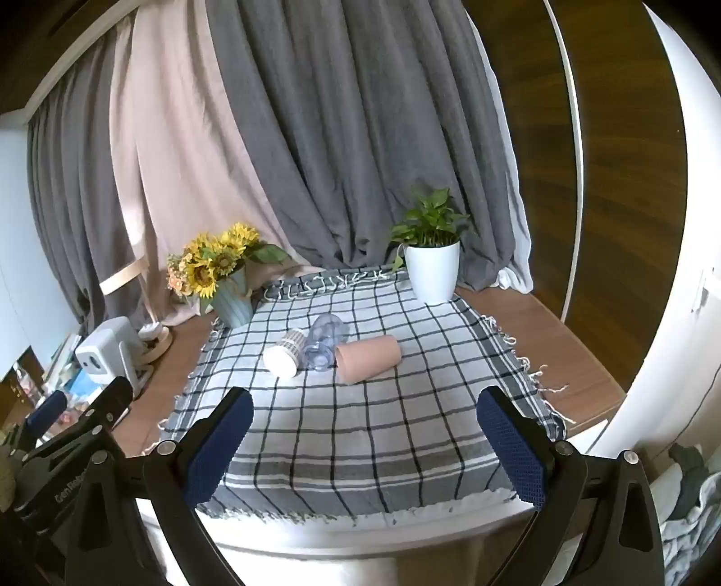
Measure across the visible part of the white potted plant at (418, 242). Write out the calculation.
Real size ≈ 16.3 cm
Edges: (391, 238), (459, 250)
Size in pixels = sqrt((459 - 391)^2 + (250 - 238)^2) = 69 px
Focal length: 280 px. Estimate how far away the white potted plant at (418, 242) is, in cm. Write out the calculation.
Depth = focal length * real size / size in pixels = 280 * 16.3 / 69 = 66.1 cm
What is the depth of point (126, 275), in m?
0.536
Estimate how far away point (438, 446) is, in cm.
35.3
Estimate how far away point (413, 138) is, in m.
0.588
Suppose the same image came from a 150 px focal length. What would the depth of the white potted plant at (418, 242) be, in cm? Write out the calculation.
Depth = focal length * real size / size in pixels = 150 * 16.3 / 69 = 35.4 cm
